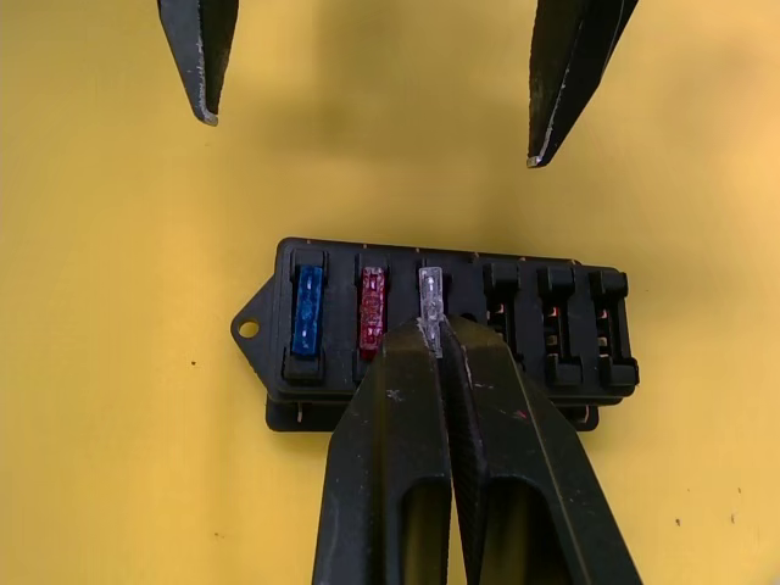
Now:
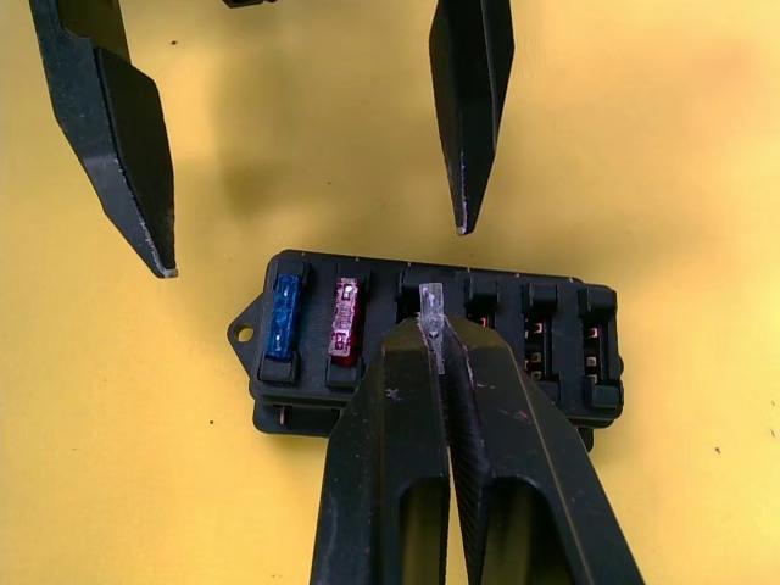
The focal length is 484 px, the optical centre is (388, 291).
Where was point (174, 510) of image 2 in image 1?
[126, 406]
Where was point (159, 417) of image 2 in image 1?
[136, 304]
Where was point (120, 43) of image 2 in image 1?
out of view
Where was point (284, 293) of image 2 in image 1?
moved
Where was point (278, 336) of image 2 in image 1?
moved
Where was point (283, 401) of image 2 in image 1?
moved
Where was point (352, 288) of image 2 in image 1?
moved
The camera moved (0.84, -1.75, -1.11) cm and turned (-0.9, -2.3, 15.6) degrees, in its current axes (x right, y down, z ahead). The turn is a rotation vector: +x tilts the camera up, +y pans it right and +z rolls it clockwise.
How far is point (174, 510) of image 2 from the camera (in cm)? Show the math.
Same point in image 1: (126, 406)
Lens distortion: small
Corrected for the turn = (126, 406) rotated by (0.9, 2.3, -15.6) degrees = (190, 458)
Disparity in y = 458 − 510 = -52 px
Pixels from centre = 458 − 291 = 167 px
Depth = (focal length × move down − pixels from centre × move ahead) / disparity = (484 × (-1.75) − 167 × (-1.11)) / (-52) = (-847 − (-185.37)) / (-52) = -661.63 / (-52) = 12.7 cm
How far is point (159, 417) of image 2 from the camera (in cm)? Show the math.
Same point in image 1: (136, 304)
Lens distortion: small
Corrected for the turn = (136, 304) rotated by (0.9, 2.3, -15.6) degrees = (172, 360)
Disparity in y = 360 − 417 = -57 px
Pixels from centre = 360 − 291 = 69 px
Depth = (focal length × move down − pixels from centre × move ahead) / disparity = (484 × (-1.75) − 69 × (-1.11)) / (-57) = (-847 − (-76.59)) / (-57) = -770.41 / (-57) = 13.5 cm
